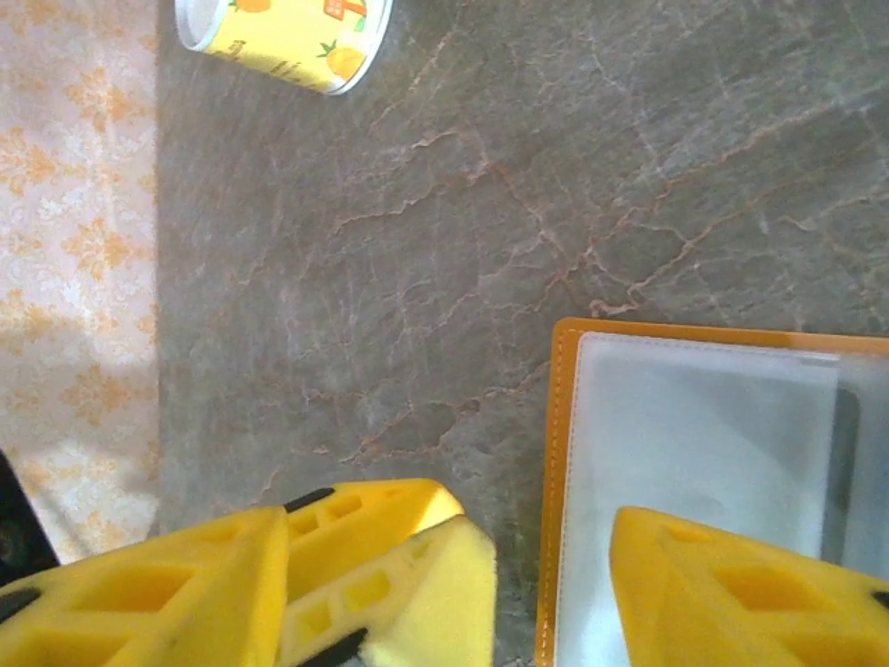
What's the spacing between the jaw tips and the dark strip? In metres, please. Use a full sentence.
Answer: From the fingertips, the distance to the dark strip comes to 0.073 metres.
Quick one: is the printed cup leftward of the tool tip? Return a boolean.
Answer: True
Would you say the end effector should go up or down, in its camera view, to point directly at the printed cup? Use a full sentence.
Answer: Per the wrist feed, pointing the jaws at the printed cup needs a move up.
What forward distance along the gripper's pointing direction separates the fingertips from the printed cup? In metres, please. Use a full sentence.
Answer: Only counting the approach direction, the printed cup is forward of the fingertip plane by 0.167 metres.
